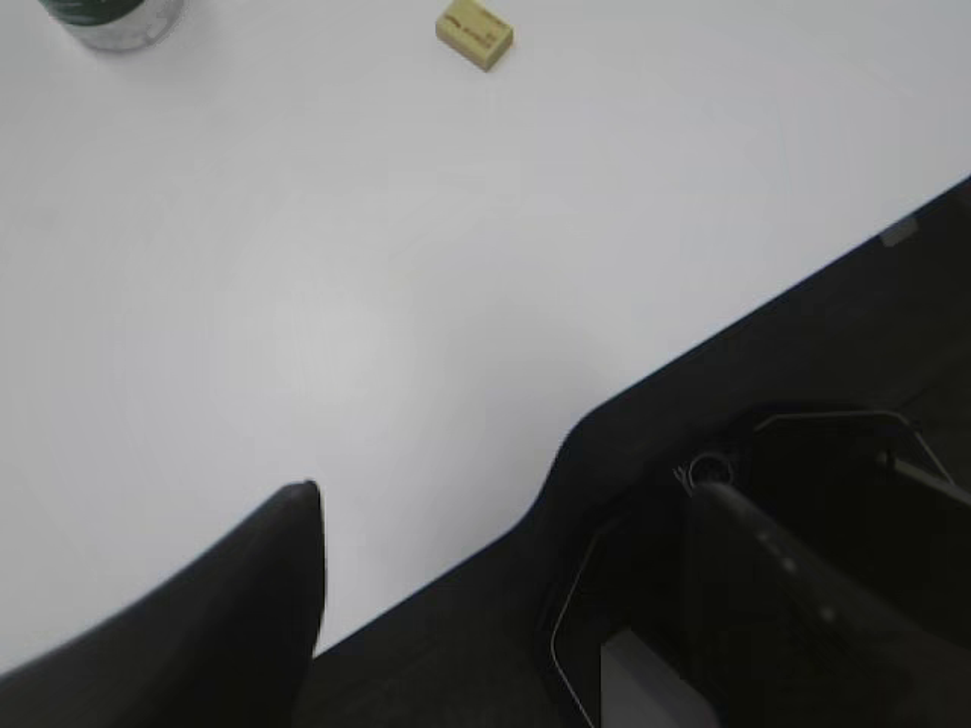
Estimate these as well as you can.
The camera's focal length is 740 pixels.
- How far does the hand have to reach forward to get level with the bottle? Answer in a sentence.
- Counting only the direction the gripper points, the bottle is ahead of the jaw tips by 26.5 cm.
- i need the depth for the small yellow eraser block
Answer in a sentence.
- The z-distance from the camera to the small yellow eraser block is 35.1 cm.
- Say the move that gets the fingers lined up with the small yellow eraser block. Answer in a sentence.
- In the wrist camera view, aligning the jaws with the small yellow eraser block takes a move of 1.4 cm left and 8.6 cm up.
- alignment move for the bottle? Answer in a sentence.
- The planar move that aligns the end effector with the bottle is 17.4 cm left and 8.6 cm up.
